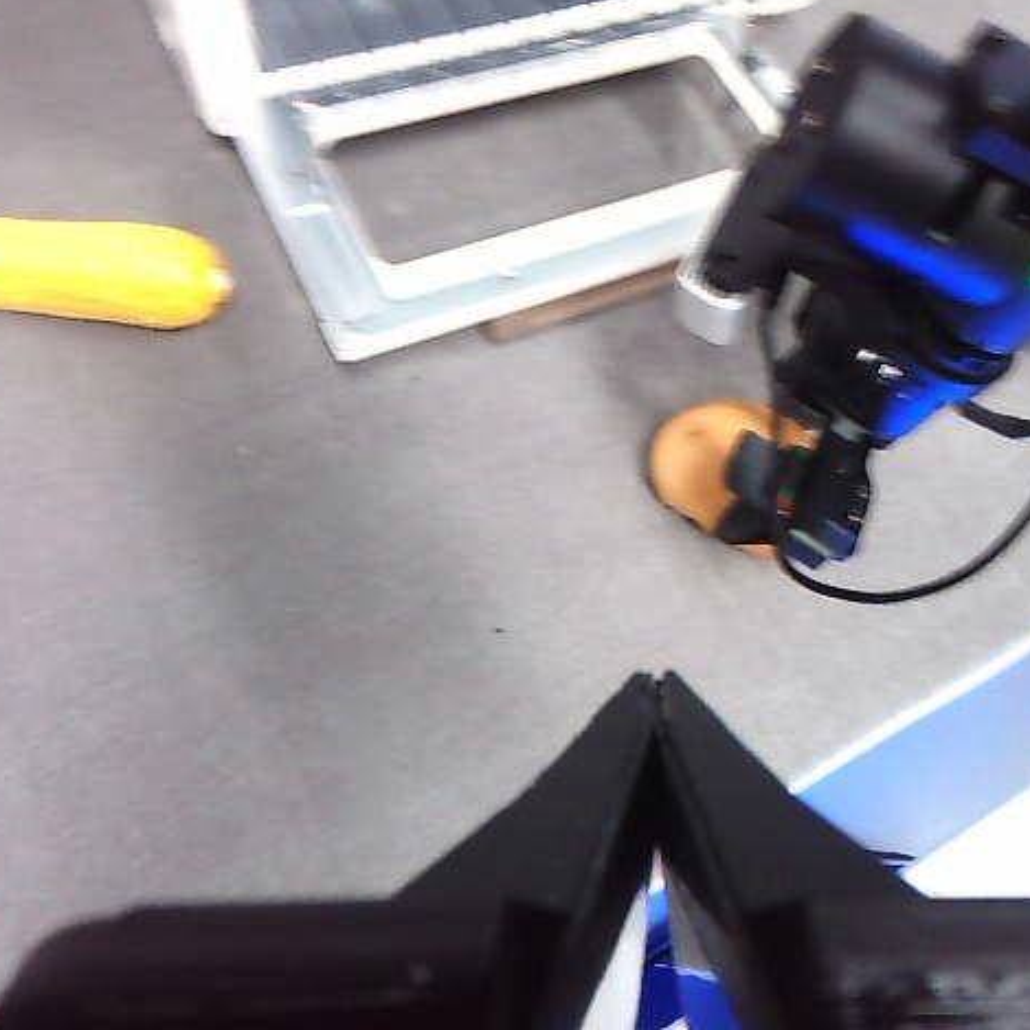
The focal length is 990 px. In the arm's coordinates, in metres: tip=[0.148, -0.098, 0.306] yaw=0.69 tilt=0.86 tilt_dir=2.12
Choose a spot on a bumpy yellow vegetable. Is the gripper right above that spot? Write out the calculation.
Bumpy yellow vegetable: at (88, 271)
Where the gripper would land: (536, 949)
Gap right in the image ~ -0.212 m
Gap up in the image ~ 0.267 m
Image right, in the arm's axes = (cos(yaw), sin(yaw)) = (cos(0.69), sin(0.69)) = (0.771, 0.637)
Image up, in the arm's axes = (-sin(yaw), cos(yaw)) = (-0.637, 0.771)
Move = gap right * image right + gap up * image up = -0.212 * (0.771, 0.637) + 0.267 * (-0.637, 0.771) = (-0.334, 0.071) m
Target = tip + move = (0.148, -0.098) + (-0.334, 0.071) = (-0.186, -0.027) m
Distance to move = sqrt((-0.334)**2 + 0.071**2) = 0.341 m
Lined up (within 0.02 m)? 0.341 >= 0.02, so no
